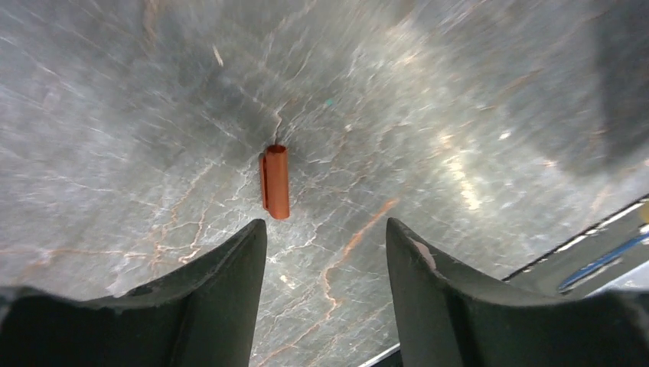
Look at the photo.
**Question:** To grasp the small red marker cap located at <276, 183>, what opening width is needed in cm?
**Answer:** 1.6

**Question:** Tell me how far into the scene the small red marker cap located at <276, 183> sits, measured from the camera. Measure in cm.
**Answer:** 17.5

